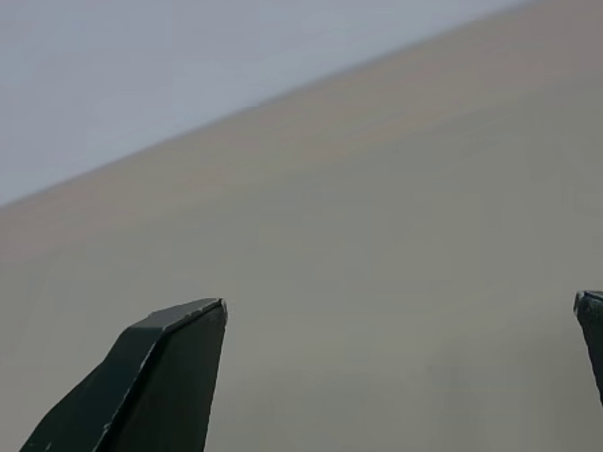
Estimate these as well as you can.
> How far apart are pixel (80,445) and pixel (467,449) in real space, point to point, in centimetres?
approx. 14.5 centimetres
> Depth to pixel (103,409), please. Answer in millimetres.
approx. 62 millimetres
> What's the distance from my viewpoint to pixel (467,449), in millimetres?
approx. 169 millimetres
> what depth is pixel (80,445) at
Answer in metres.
approx. 0.059 metres
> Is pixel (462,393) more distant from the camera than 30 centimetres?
no
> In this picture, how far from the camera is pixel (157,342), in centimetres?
approx. 7.3 centimetres
